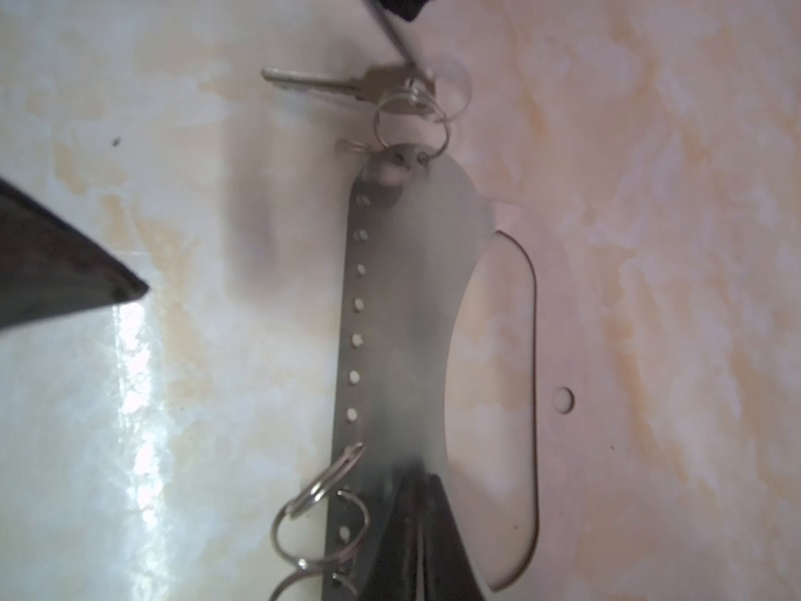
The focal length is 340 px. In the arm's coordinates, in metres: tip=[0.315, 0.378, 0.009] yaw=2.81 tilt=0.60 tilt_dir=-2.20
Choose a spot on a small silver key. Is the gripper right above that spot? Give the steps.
Small silver key: at (383, 78)
Where the gripper would land: (413, 491)
Gap right in the picture ≈ -0.009 m
Gap up in the picture ≈ 0.118 m
Picture right, in the arm's axes = (cos(yaw), sin(yaw)) = (cos(2.81), sin(2.81)) = (-0.946, 0.326)
Picture up, in the arm's axes = (-sin(yaw), cos(yaw)) = (-0.326, -0.946)
Move = gap right × picture right + gap up × picture up = -0.009 × (-0.946, 0.326) + 0.118 × (-0.326, -0.946) = (-0.030, -0.115) m
New position = tip + move = (0.315, 0.378) + (-0.030, -0.115) = (0.285, 0.263) m
Distance to move = √((-0.030)² + (-0.115)²) = 0.119 m
Lined up (within 0.02 m)? 0.119 ≥ 0.02, so no
